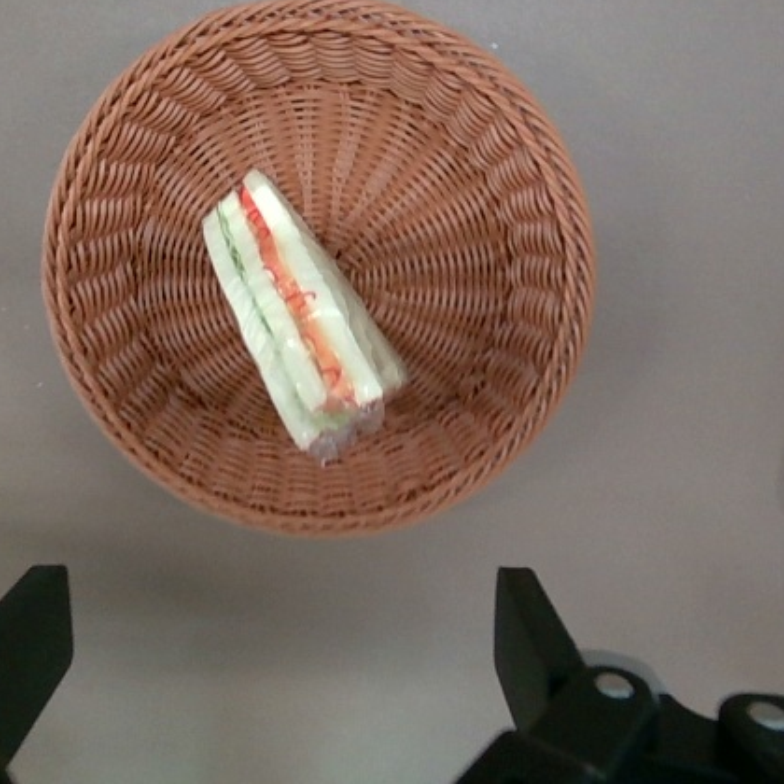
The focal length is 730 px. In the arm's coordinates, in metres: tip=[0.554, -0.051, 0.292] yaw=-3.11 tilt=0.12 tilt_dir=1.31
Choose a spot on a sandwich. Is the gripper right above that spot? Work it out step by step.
Sandwich: pixel (301, 314)
Going straight down, the gripper lands at: (326, 353)
Gap right in the picture ~ -0.013 m
Gap up in the picture ~ 0.015 m
Picture right, in the arm's axes = (cos(yaw), sin(yaw)) = (cos(-3.11), sin(-3.11)) = (-1.000, -0.032)
Picture up, in the arm's axes = (-sin(yaw), cos(yaw)) = (0.032, -1.000)
Move = gap right * picture right + gap up * picture up = -0.013 * (-1.000, -0.032) + 0.015 * (0.032, -1.000) = (0.013, -0.015) m
New position = tip + move = (0.554, -0.051) + (0.013, -0.015) = (0.567, -0.066) m
Length of the move = sqrt(0.013**2 + (-0.015)**2) = 0.01985 m
Lined up (within 0.02 m)? 0.01985 < 0.02, so yes
